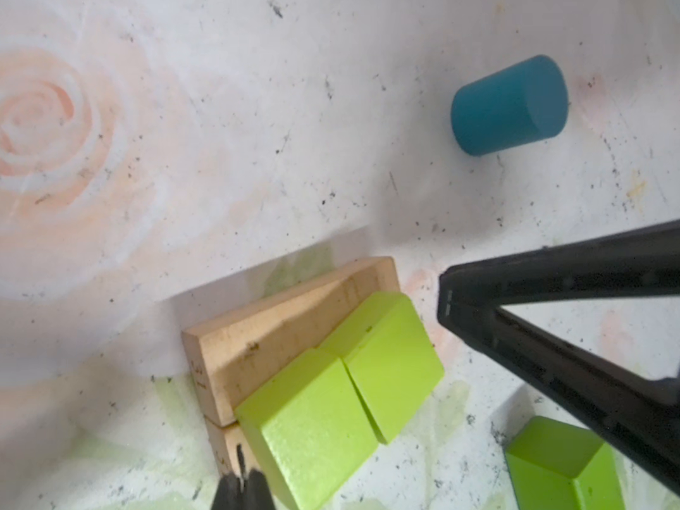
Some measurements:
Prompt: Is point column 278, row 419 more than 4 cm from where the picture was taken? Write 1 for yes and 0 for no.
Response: 1

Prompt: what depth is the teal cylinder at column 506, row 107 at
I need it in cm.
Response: ~18.2 cm

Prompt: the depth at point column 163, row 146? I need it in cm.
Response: ~11.7 cm

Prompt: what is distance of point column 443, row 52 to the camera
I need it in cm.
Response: ~19.7 cm

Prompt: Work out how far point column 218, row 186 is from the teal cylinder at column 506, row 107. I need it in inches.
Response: ~4.6 in

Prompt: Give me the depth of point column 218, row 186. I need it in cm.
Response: ~12.8 cm

